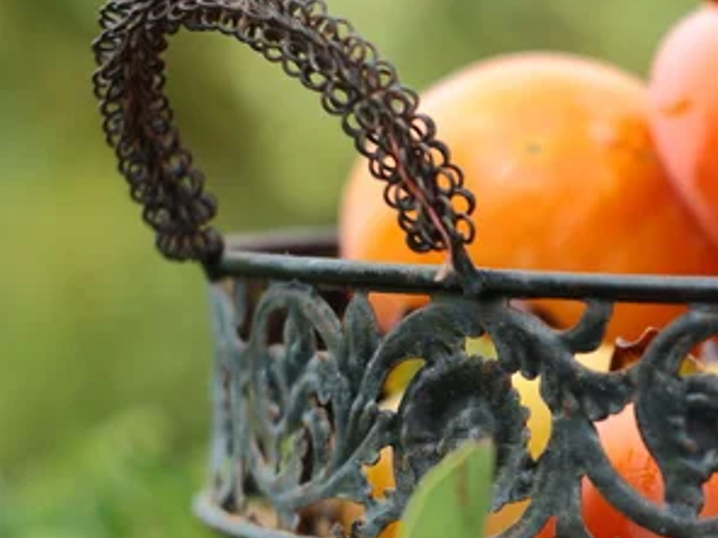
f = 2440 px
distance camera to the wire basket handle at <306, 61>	420 mm
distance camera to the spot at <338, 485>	425 mm
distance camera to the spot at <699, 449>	392 mm
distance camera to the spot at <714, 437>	392 mm
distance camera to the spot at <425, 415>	414 mm
